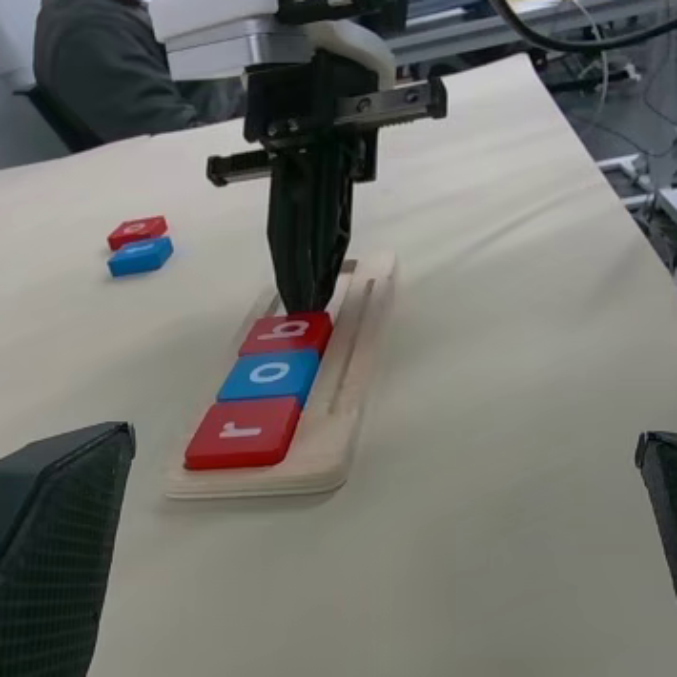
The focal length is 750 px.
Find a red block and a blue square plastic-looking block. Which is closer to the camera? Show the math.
Red block: at (243, 435), depth ≈ 21.6 cm
Blue square plastic-looking block: at (285, 372), depth ≈ 24.1 cm
Depths: 21.6 < 24.1
Answer: red block
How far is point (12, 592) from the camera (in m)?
0.064
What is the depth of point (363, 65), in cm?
25.2
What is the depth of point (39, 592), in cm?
6.8
